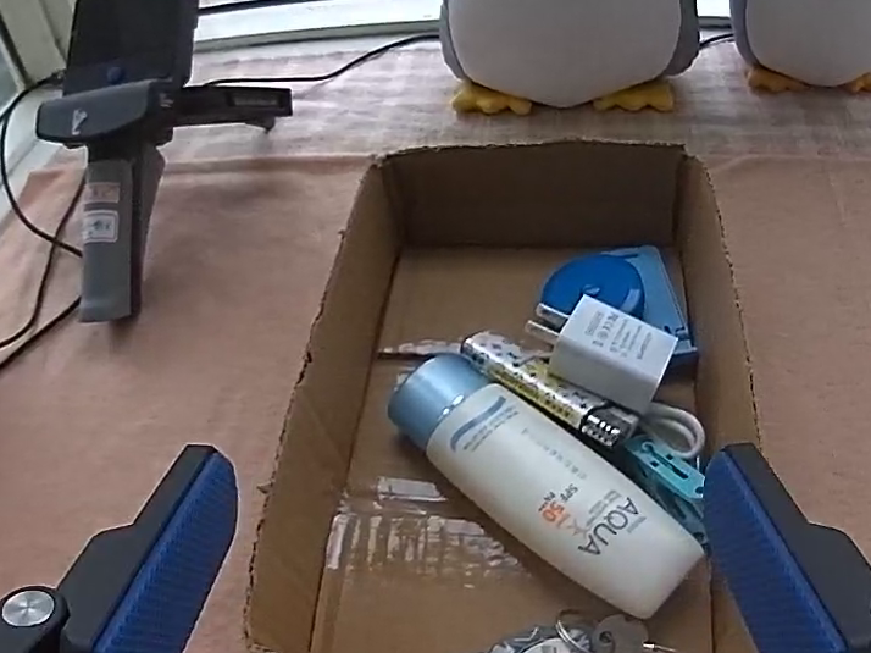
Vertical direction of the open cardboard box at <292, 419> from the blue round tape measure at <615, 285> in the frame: down
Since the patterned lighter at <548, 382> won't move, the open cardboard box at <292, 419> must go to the right in the image to meet it.
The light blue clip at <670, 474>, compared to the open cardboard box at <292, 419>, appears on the right side in the image.
